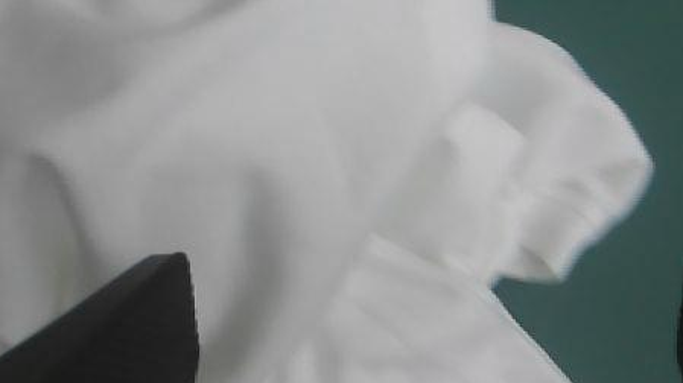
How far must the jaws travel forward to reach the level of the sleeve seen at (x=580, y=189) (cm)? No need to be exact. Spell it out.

eleven centimetres

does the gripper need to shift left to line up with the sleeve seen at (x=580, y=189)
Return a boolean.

false

